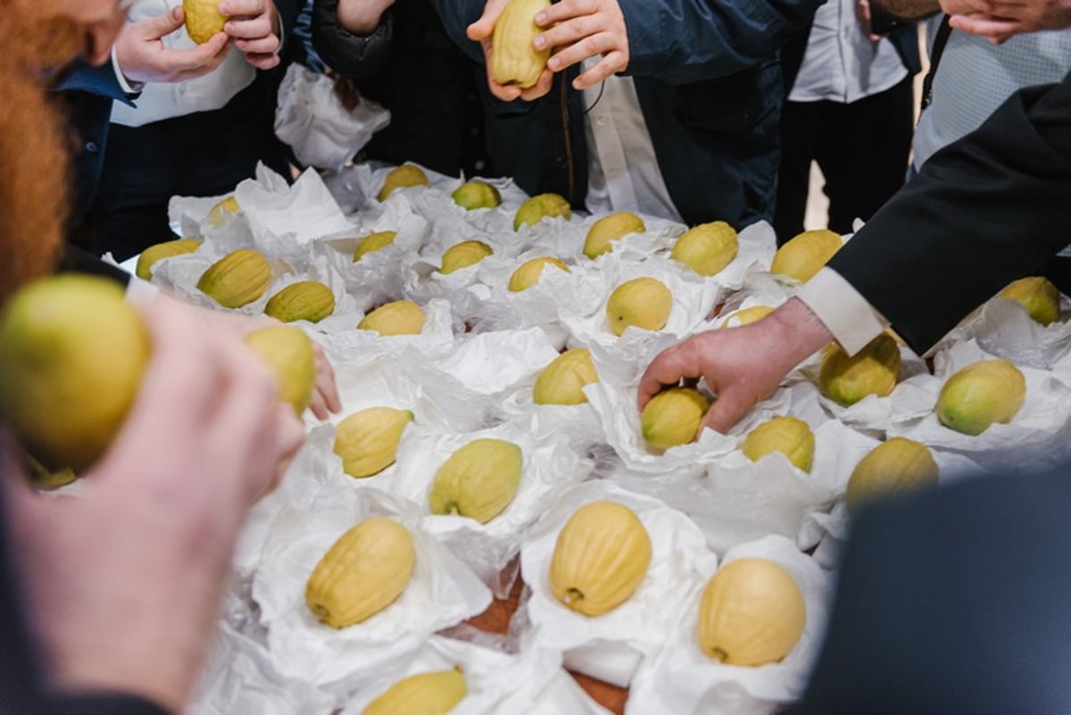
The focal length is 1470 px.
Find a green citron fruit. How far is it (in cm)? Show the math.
Location: (477, 479)
Endpoints: (432, 510), (521, 453)
Size in the image = √((521 − 432)² + (510 − 453)²) = 106 px
True size ≈ 10.0 cm
Depth = focal length × true size / size in the image = 1470 × 10.0 / 106 = 138.7 cm
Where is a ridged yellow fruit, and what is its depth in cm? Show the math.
Location: (600, 558)
Endpoints: (574, 611), (625, 505)
Size in the image = √((625 − 574)² + (611 − 505)²) = 118 px
True size ≈ 10.1 cm
Depth = focal length × true size / size in the image = 1470 × 10.1 / 118 = 125.8 cm
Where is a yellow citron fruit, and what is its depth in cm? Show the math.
Location: (361, 573)
Endpoints: (316, 617), (407, 528)
Size in the image = √((407 − 316)² + (617 − 528)²) = 127 px
True size ≈ 10.9 cm
Depth = focal length × true size / size in the image = 1470 × 10.9 / 127 = 126.2 cm
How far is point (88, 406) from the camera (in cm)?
84.4
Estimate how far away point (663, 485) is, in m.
1.39
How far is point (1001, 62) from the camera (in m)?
1.69
